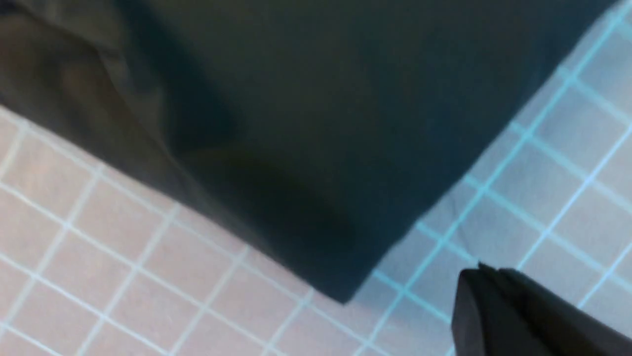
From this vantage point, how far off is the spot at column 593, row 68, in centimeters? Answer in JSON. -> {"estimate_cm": 24.4}
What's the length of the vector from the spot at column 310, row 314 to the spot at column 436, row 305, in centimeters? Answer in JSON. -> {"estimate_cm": 7.6}
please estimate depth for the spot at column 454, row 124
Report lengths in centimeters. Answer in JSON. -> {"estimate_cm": 24.7}
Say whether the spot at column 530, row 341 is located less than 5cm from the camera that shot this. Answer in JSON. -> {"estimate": false}
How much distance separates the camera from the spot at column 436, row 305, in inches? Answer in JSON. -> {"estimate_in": 10.7}
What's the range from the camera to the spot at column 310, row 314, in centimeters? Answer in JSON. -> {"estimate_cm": 27.2}
